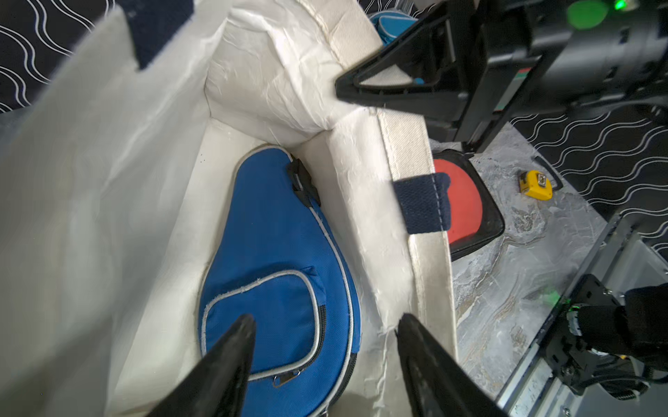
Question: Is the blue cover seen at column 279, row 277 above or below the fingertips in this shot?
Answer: above

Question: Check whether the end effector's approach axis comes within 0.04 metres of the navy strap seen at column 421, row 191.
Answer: nope

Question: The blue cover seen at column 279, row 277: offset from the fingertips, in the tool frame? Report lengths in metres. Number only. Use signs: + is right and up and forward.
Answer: -0.051, -0.085, 0.116

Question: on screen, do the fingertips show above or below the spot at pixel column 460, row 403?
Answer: above

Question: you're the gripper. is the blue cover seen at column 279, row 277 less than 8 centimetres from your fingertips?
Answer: nope

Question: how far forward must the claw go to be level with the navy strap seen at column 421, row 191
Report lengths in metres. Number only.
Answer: 0.083

